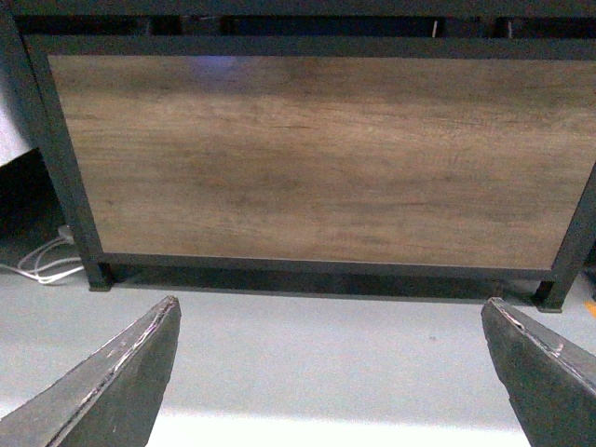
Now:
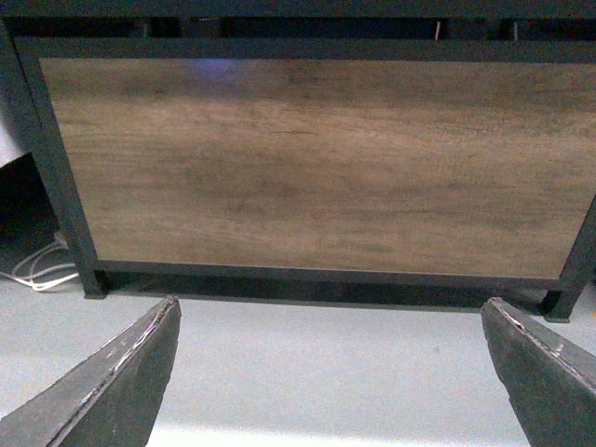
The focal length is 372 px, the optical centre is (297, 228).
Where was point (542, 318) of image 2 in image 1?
[535, 308]
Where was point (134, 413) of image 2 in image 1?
on the gripper
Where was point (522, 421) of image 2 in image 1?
on the gripper
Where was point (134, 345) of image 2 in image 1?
on the gripper
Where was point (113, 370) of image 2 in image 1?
on the gripper
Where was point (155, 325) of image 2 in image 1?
on the gripper
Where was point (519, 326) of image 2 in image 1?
on the gripper
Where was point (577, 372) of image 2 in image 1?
on the gripper
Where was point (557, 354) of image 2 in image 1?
on the gripper
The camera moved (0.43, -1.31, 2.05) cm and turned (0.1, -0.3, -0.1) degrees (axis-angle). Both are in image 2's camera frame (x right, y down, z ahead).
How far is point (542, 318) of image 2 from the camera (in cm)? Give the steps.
In image 1: (535, 308)
Lens distortion: small
With the camera's turn undone = (535, 308) rotated by (-0.1, 0.3, 0.1) degrees = (538, 309)
Parallax in y = 309 - 318 = -9 px, too small to triangulate
Estimated depth ~ 78.7 cm
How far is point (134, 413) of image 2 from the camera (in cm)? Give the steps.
In image 1: it moves with the camera, so can't triangulate
Estimated depth ~ 7.8 cm
